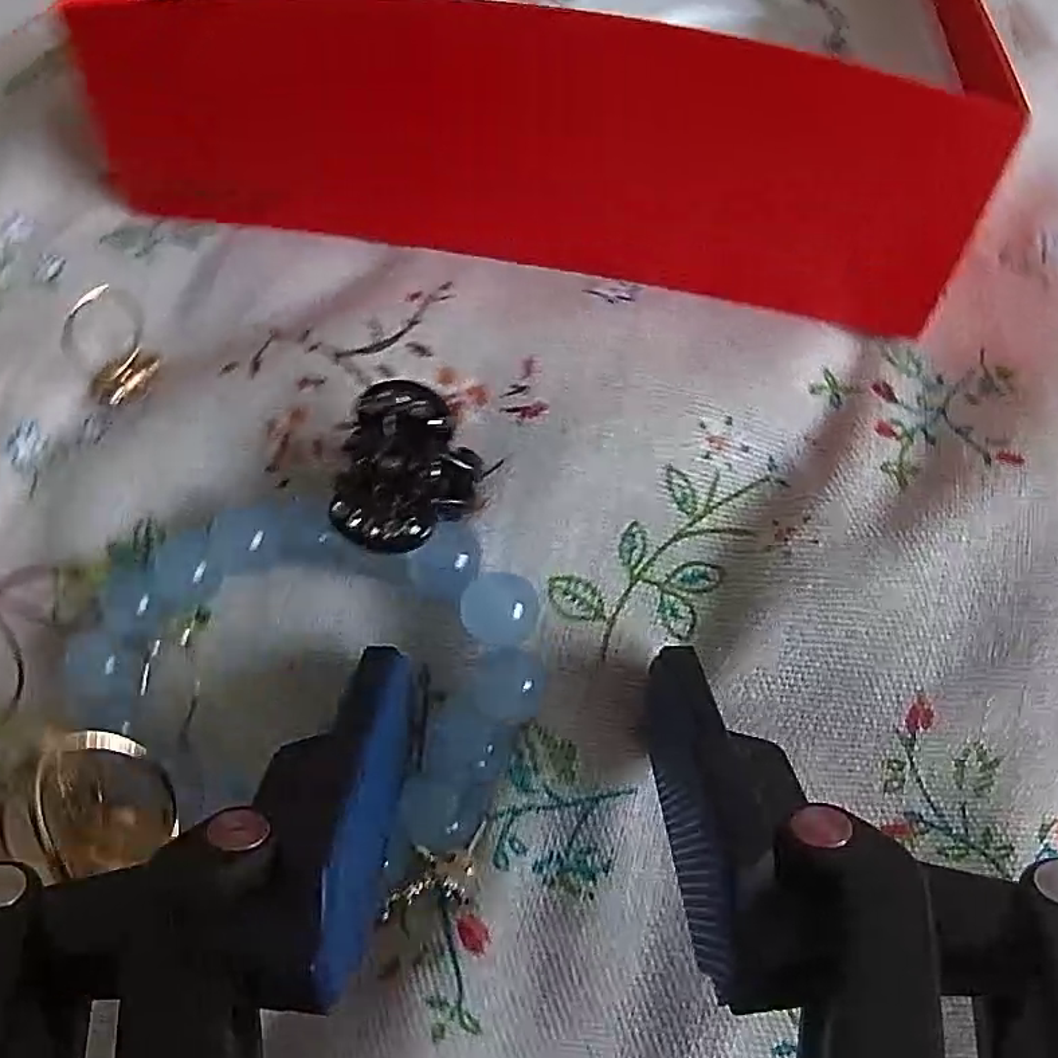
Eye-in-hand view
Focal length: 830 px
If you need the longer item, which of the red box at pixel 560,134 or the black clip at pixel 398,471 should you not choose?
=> the black clip
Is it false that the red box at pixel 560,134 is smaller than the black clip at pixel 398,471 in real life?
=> yes
